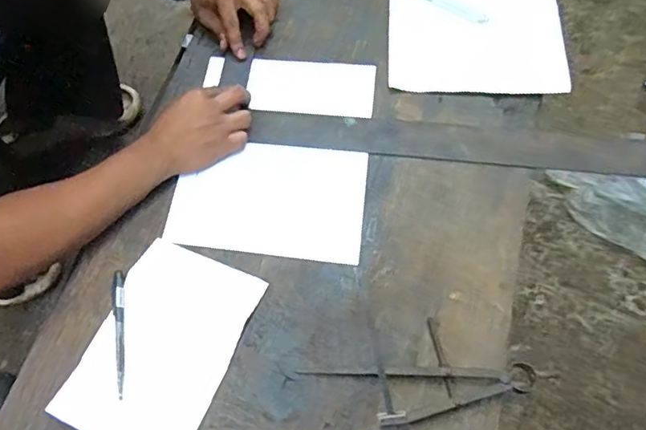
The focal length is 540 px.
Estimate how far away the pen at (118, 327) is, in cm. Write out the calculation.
Opposite edges: (118, 270), (118, 398)
Physical span parallel to the image plane ≈ 13.2 cm
Span in pixels = 398 − 270 = 128 px
Depth = focal length × physical span ÷ span in pixels = 540 × 13.2 ÷ 128 = 55.7 cm
